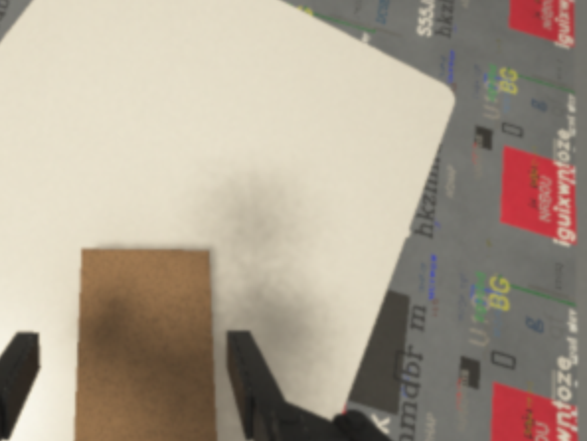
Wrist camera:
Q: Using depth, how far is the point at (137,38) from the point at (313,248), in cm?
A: Approximately 20.7 cm.
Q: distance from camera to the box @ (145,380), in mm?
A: Approximately 274 mm.
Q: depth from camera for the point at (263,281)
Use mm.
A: Approximately 356 mm.
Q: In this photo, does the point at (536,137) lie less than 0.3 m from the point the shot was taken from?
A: No.
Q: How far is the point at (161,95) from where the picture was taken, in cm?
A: Approximately 35.5 cm.
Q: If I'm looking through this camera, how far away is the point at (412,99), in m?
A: Approximately 0.433 m.
